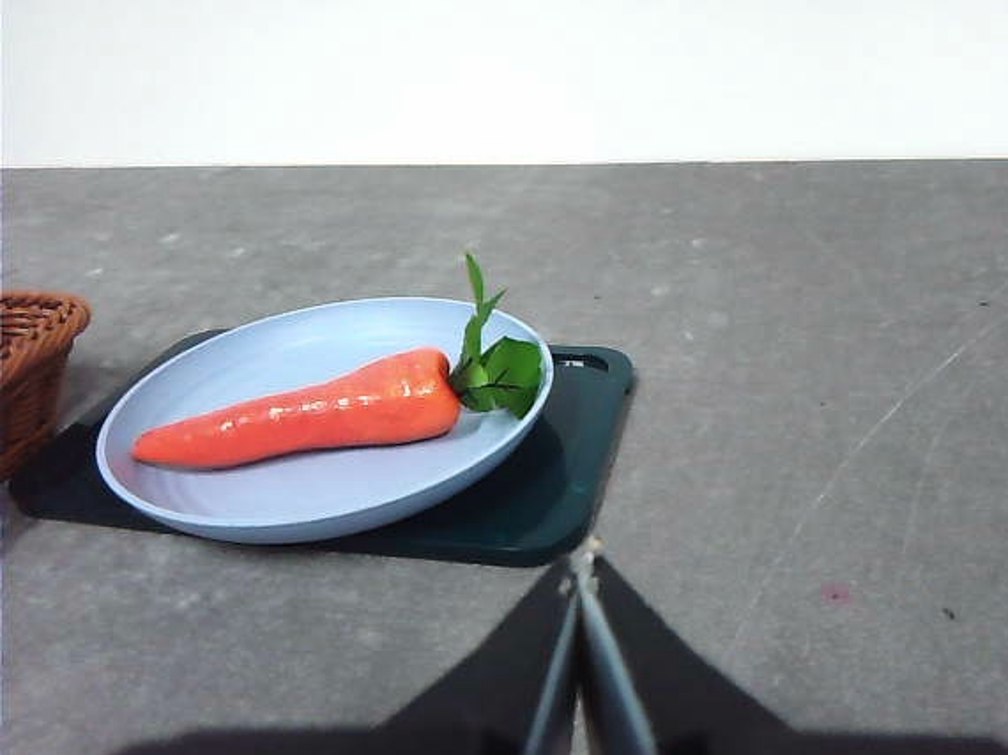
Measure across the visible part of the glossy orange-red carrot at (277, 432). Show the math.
True size ≈ 12.7 cm
Opposite edges: (161, 464), (450, 385)
Size in the image = √((450 − 161)² + (464 − 385)²) = 300 px
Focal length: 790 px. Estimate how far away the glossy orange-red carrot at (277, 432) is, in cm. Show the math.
Distance from the camera = focal length × true size / size in the image = 790 × 12.7 / 300 = 33.4 cm
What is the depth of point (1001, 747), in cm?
5.8
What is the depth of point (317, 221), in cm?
65.5
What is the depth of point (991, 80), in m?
0.644
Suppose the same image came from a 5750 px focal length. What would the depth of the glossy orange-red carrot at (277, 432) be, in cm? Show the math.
Distance from the camera = focal length × true size / size in the image = 5750 × 12.7 / 300 = 243.4 cm
